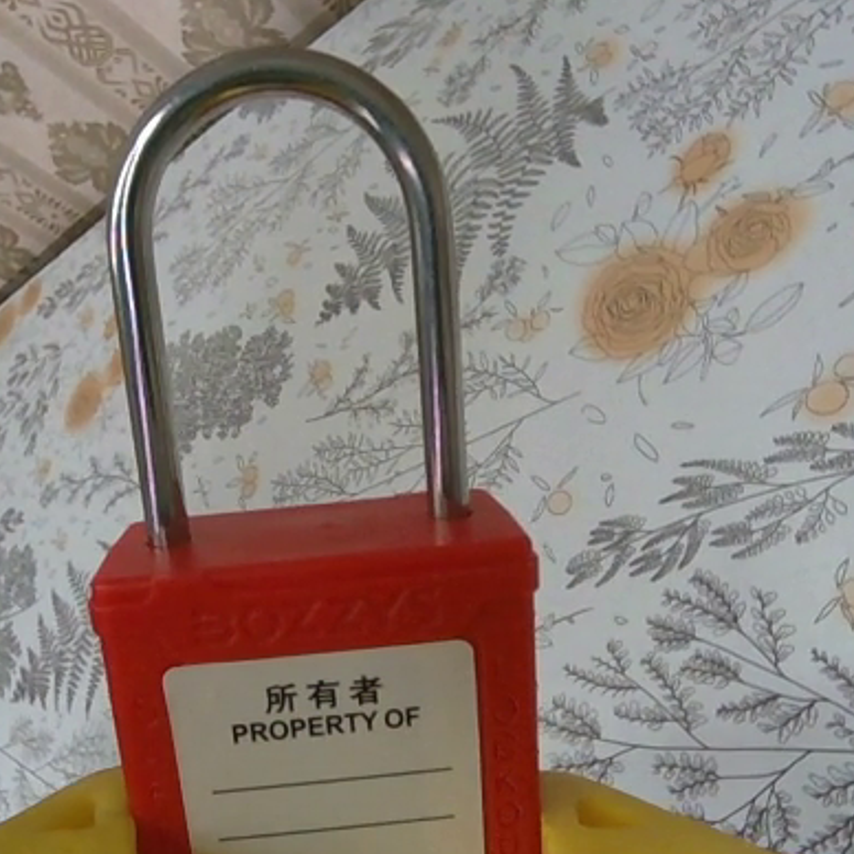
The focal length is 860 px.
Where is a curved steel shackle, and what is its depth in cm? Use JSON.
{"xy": [296, 73], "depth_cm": 7.1}
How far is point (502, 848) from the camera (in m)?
0.082
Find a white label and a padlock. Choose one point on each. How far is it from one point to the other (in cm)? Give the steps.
White label: at (331, 767), depth ≈ 7.9 cm
Padlock: at (320, 663), depth ≈ 7.6 cm
Gap across the image ≈ 1.0 cm
Depth gap = 7.9 − 7.6 = 0.3 cm
Straight-line distance = √(gap across the image² + depth gap²) = √(1.0² + 0.3²) = 1.0 cm
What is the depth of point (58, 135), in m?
0.594
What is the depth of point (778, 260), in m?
0.278
